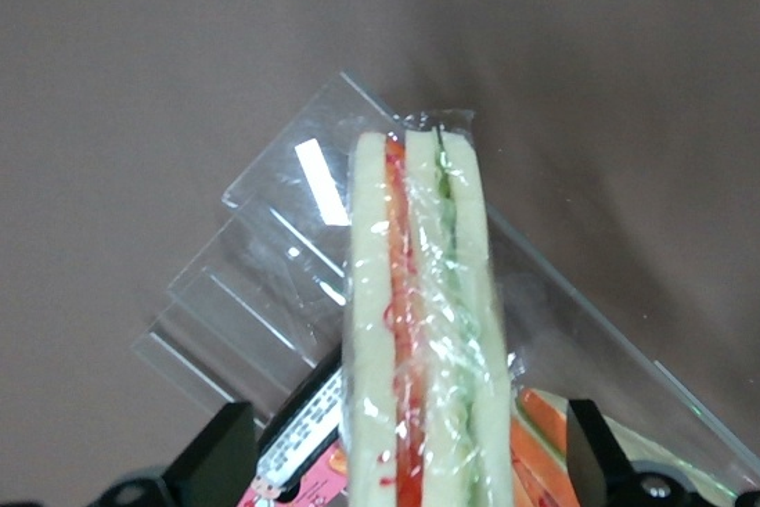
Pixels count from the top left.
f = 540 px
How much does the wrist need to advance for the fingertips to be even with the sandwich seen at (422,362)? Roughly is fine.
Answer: 13mm
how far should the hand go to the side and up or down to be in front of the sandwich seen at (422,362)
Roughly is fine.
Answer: right by 1mm / up by 8mm
